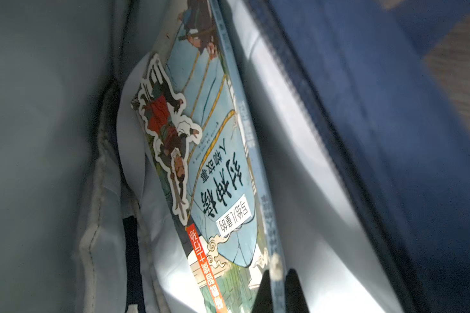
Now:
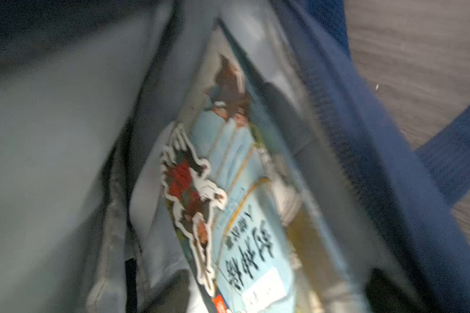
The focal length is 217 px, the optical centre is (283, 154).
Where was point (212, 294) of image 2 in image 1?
[185, 224]
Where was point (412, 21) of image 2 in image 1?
out of view
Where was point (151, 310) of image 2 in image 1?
on the gripper
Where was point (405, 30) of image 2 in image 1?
out of view
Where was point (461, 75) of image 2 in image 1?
out of view
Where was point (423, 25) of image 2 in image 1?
out of view
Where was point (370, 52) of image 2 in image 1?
out of view
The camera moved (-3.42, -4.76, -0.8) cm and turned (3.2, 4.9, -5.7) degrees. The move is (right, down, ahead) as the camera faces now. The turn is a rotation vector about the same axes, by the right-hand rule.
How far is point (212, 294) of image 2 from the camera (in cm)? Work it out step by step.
Same point in image 1: (185, 224)
Lens distortion: small, but non-square pixels can throw off triangulation
Depth by eye ≈ 14.9 cm
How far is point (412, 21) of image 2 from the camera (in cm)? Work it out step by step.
Same point in image 1: out of view, so can't triangulate
Depth by eye ≈ 13.3 cm
